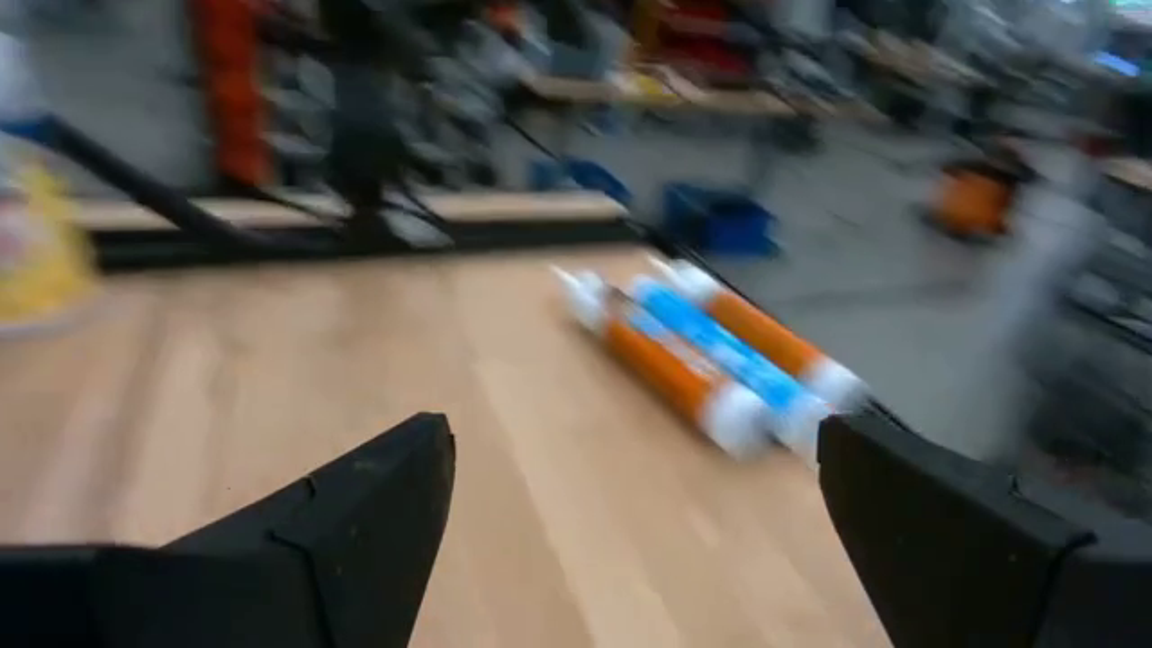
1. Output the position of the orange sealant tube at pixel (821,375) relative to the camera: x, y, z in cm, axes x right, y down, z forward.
(20.2, 3.9, 48.4)
